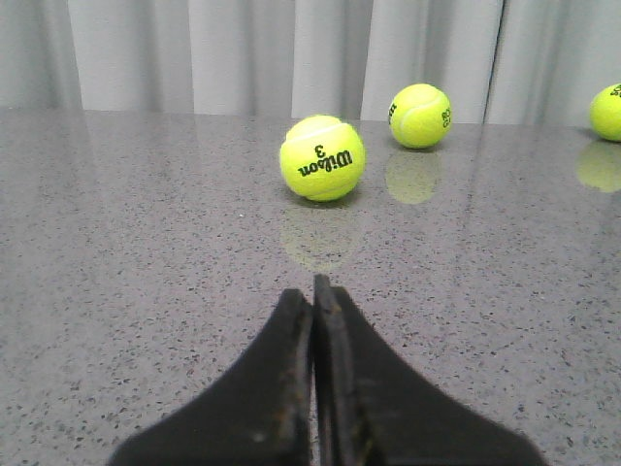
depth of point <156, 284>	268 mm
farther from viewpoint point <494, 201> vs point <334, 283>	point <494, 201>
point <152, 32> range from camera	605 mm
